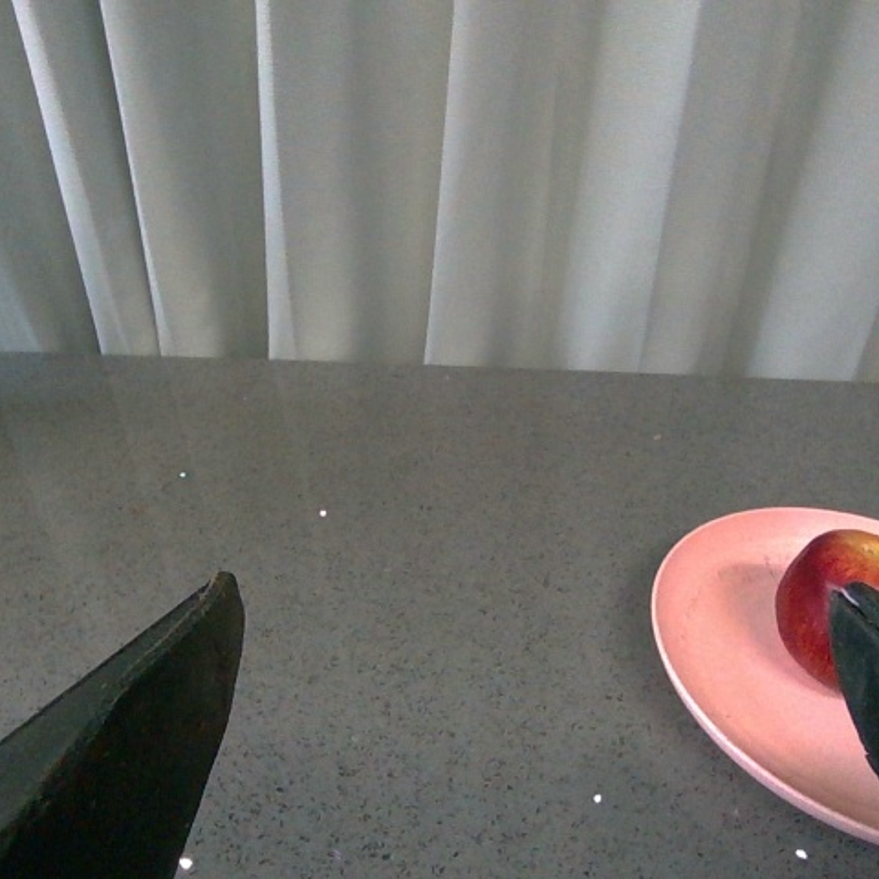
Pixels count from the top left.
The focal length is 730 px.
end effector approach distance the apple = 20.9 cm
the apple sideways correction = 18.0 cm right
